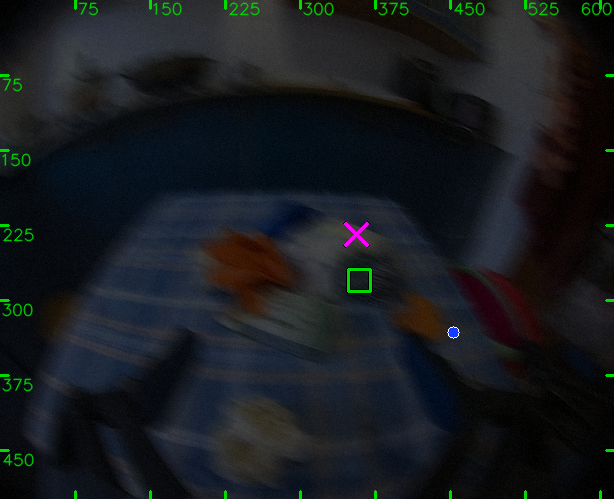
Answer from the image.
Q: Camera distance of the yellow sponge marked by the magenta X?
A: The yellow sponge marked by the magenta X is at a depth of 31.1 centimetres.
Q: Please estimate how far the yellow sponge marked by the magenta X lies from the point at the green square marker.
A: Straight-line distance, the yellow sponge marked by the magenta X to the point at the green square marker: 7.5 centimetres.
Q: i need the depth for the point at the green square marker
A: The point at the green square marker lies at roughly 26.4 centimetres from the camera.
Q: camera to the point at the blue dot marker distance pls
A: The range from the camera to the point at the blue dot marker is 23.5 centimetres.
